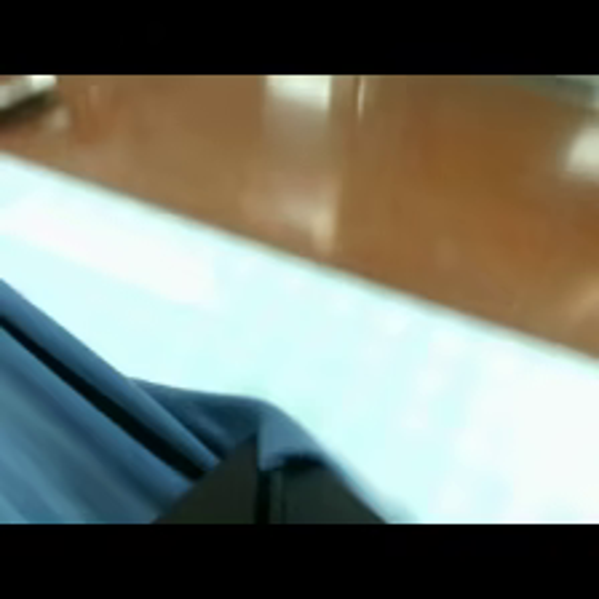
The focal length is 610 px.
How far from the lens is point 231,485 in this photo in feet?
0.498

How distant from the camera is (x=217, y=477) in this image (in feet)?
0.506
